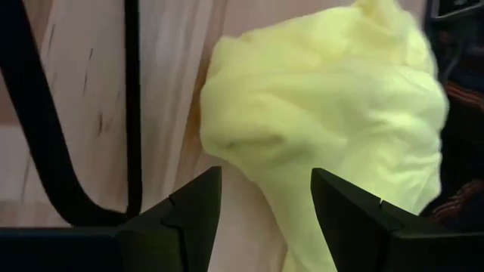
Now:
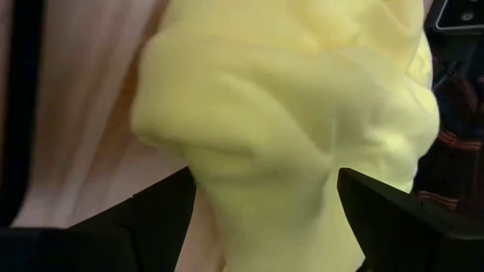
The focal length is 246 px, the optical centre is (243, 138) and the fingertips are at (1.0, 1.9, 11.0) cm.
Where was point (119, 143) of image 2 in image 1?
[192, 160]
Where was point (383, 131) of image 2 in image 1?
[386, 113]
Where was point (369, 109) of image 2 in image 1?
[363, 99]
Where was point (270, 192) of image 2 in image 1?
[299, 173]
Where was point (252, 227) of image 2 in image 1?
[294, 202]
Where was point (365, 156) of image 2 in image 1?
[376, 134]
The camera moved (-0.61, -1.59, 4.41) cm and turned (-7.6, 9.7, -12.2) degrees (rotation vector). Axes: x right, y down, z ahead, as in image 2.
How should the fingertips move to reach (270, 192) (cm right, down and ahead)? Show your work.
Same point in image 1: (299, 173)
Lens distortion: small
Corrected for the turn = (299, 173) rotated by (7.6, -9.7, 12.2) degrees = (251, 146)
Shift in y = 146 - 192 = -46 px
Pixels from centre = 146 - 138 = 8 px
Depth = (focal length · move down - pixels from centre · move ahead) / shift = (246 · (-1.59) - 8 · 4.41) / (-46) = (-391.14 - 35.28) / (-46) = -426.42 / (-46) = 9.3 cm
Right of the camera = (x - centre x) · depth / focal length = (270 - 243) · 9.3 / 246 = 1.0 cm
Down from the camera = (y - centre y) · depth / focal length = (192 - 138) · 9.3 / 246 = 2.0 cm
From the fingertips = (right, down, depth) - fingertips = (1.0, 2.0, 9.3) - (1.0, 1.9, 11.0) = (0.0, 0.1, -1.7) cm
Between the fingers? yes
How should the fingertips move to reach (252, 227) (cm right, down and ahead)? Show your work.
Same point in image 1: (294, 202)
Lens distortion: small
Corrected for the turn = (294, 202) rotated by (7.6, -9.7, 12.2) degrees = (241, 172)
Shift in y = 172 - 227 = -55 px
Pixels from centre = 172 - 138 = 34 px
Depth = (focal length · move down - pixels from centre · move ahead) / shift = (246 · (-1.59) - 34 · 4.41) / (-55) = (-391.14 - 149.94) / (-55) = -541.08 / (-55) = 9.8 cm
Right of the camera = (x - centre x) · depth / focal length = (252 - 243) · 9.8 / 246 = 0.4 cm
Down from the camera = (y - centre y) · depth / focal length = (227 - 138) · 9.8 / 246 = 3.5 cm
From the fingertips = (right, down, depth) - fingertips = (0.4, 3.5, 9.8) - (1.0, 1.9, 11.0) = (-0.6, 1.6, -1.2) cm
Between the fingers? maybe
